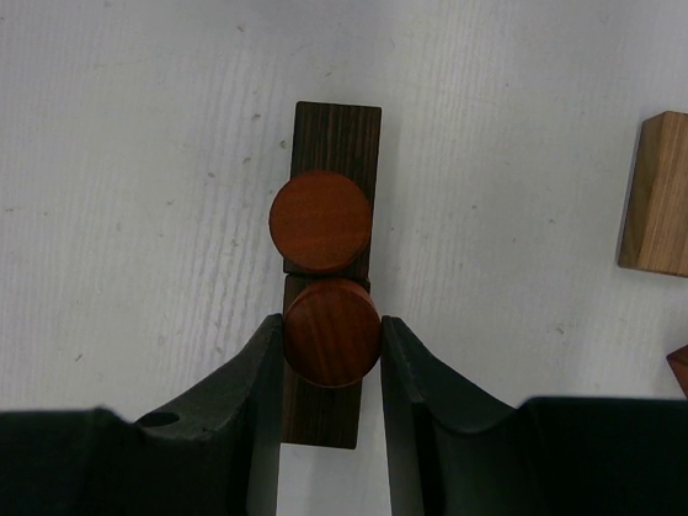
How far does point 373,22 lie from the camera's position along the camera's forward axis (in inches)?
7.37

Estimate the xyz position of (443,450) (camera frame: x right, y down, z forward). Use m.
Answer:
(0.011, 0.021, 0.052)

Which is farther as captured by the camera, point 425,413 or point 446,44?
point 446,44

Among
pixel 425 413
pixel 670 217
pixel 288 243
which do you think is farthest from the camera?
pixel 670 217

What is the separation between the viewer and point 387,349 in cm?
12.0

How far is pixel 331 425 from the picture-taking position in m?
0.164

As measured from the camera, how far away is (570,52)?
0.185 m

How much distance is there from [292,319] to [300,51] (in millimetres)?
112

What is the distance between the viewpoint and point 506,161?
186 mm

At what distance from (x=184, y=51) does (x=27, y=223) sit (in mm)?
95

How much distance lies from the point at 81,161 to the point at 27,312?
6.5 cm

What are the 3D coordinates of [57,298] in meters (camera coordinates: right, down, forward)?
(-0.117, 0.017, 0.195)

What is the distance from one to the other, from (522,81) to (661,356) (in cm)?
12.0

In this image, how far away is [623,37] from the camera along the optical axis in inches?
7.24

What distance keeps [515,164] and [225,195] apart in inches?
4.46

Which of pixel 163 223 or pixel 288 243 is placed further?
pixel 163 223

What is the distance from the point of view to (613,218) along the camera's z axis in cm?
18.6

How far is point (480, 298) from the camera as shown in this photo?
188 millimetres

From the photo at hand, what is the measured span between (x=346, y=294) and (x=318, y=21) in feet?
0.381

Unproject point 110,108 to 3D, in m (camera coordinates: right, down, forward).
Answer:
(-0.094, -0.060, 0.192)

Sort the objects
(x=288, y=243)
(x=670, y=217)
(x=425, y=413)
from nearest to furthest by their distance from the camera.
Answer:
(x=425, y=413)
(x=288, y=243)
(x=670, y=217)

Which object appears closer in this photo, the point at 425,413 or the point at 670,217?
the point at 425,413

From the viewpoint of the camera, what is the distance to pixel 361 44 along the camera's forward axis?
0.615ft
